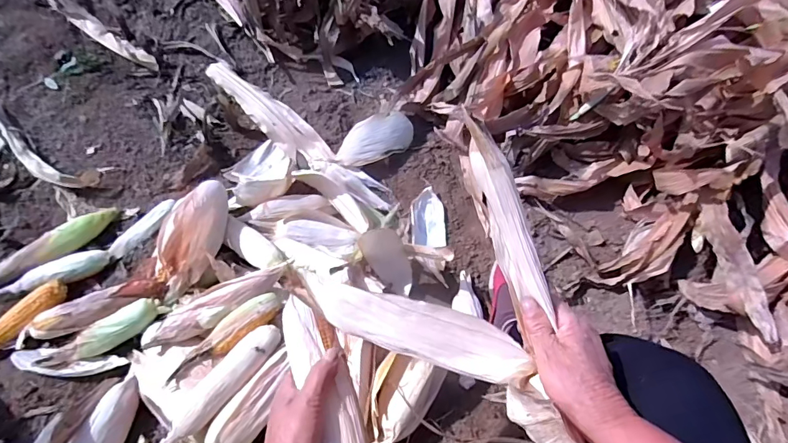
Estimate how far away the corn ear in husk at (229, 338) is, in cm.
72.9
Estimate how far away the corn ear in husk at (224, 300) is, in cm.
76.5
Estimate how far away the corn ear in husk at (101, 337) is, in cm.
78.7
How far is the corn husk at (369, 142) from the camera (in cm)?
99.7
